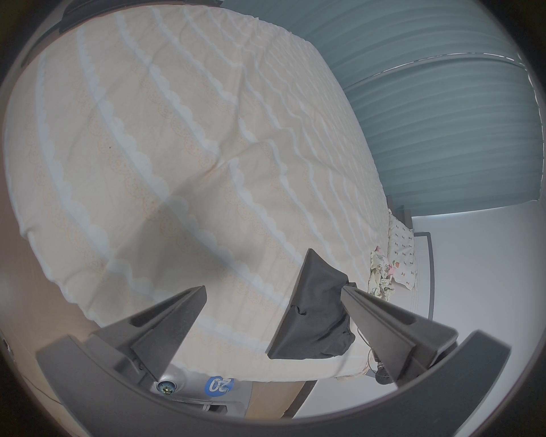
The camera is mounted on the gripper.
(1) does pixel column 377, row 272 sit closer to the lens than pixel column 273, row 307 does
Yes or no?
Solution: no
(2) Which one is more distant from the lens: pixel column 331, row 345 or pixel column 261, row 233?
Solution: pixel column 331, row 345
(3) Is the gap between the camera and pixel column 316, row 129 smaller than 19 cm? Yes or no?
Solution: no
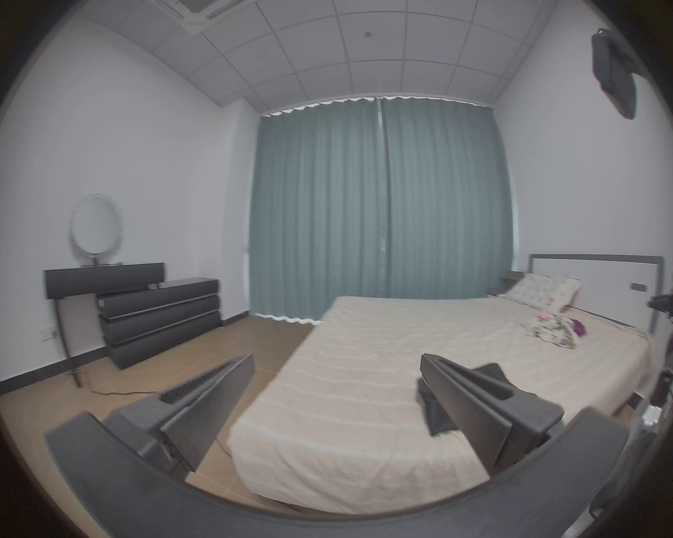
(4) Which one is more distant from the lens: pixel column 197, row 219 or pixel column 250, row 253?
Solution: pixel column 250, row 253
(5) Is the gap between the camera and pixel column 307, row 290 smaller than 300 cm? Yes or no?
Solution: yes
